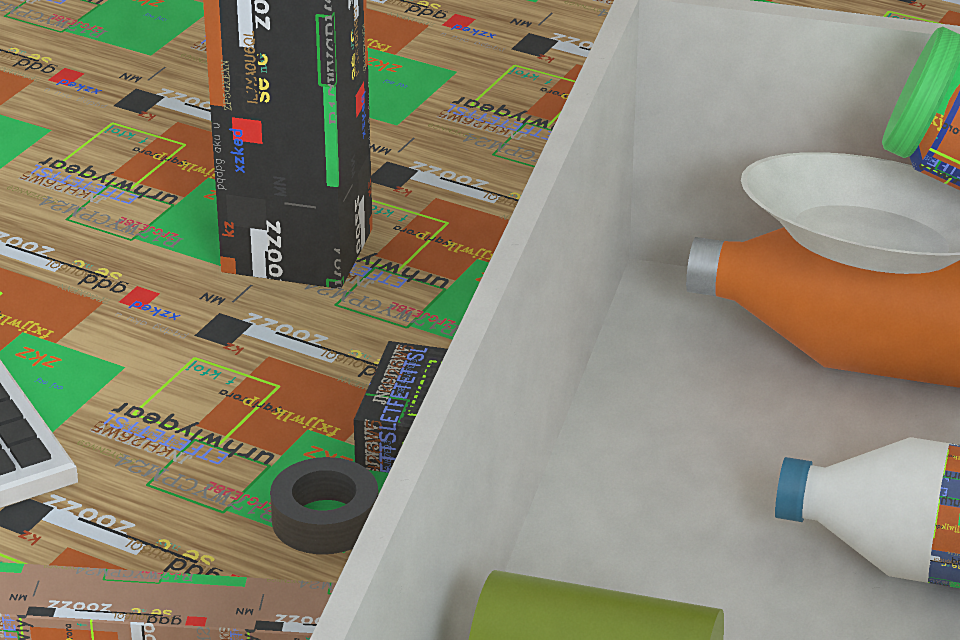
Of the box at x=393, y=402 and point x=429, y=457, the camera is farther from the box at x=393, y=402.
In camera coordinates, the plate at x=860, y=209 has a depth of 1.38 m.
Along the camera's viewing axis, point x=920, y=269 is 1.31 m out.
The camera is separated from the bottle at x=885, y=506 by 1.24 m.
